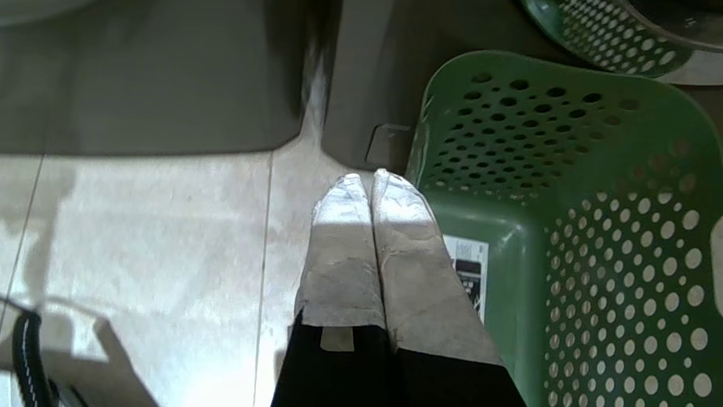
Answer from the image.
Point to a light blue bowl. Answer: Not found.
